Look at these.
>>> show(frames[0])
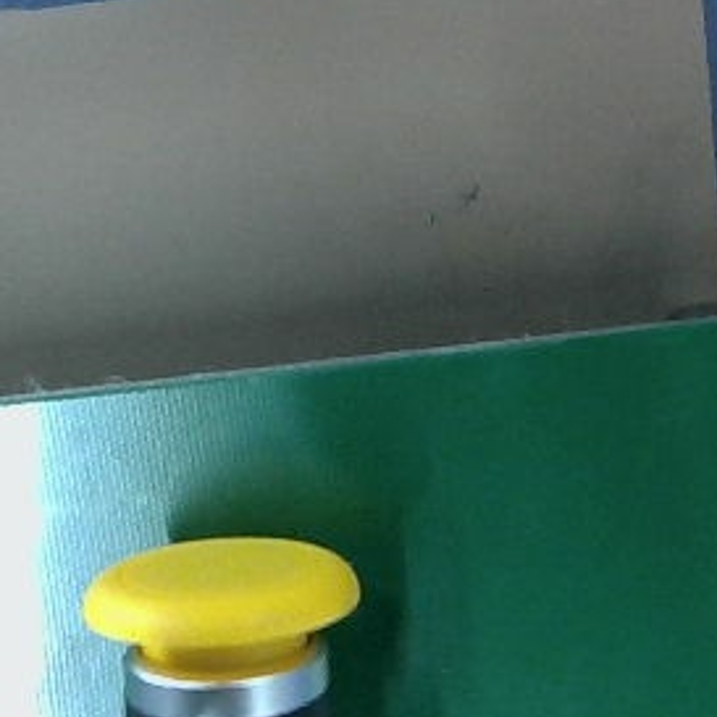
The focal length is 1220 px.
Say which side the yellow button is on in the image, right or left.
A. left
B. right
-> A
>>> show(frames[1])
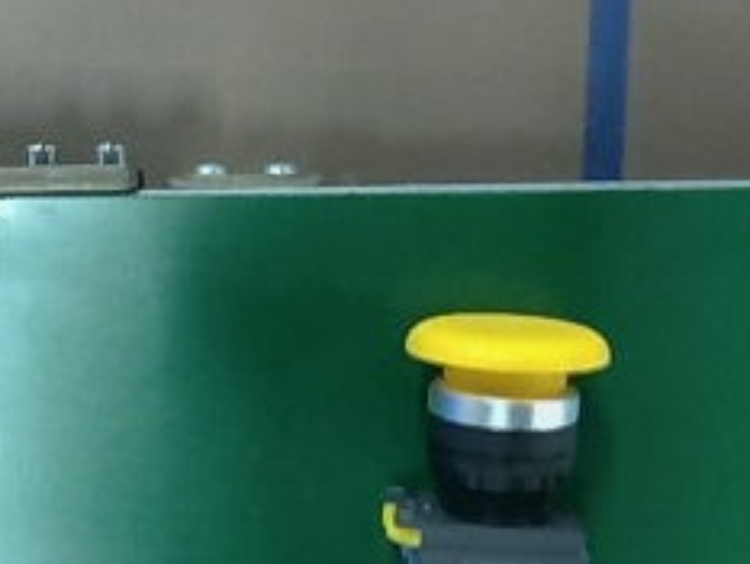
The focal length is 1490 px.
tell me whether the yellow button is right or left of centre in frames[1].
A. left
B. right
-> B
